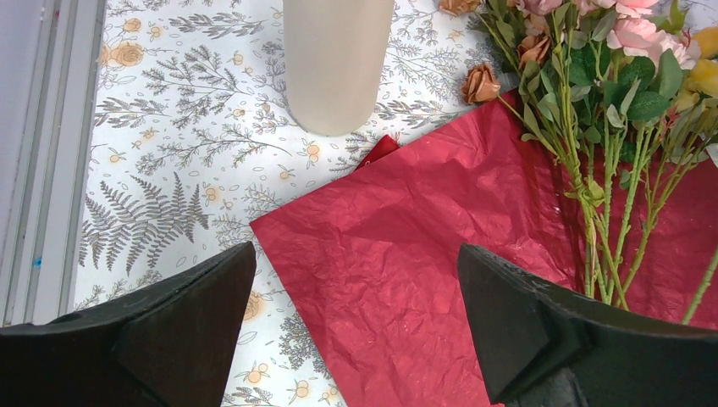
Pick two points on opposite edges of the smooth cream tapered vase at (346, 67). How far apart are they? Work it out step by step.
Actual size ≈ 8.4 cm
Endpoints: (286, 67), (381, 67)
Size in the image = 381 - 286 = 95 px
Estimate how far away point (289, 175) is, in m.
0.394
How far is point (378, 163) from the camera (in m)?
0.394
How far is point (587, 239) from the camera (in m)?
0.384
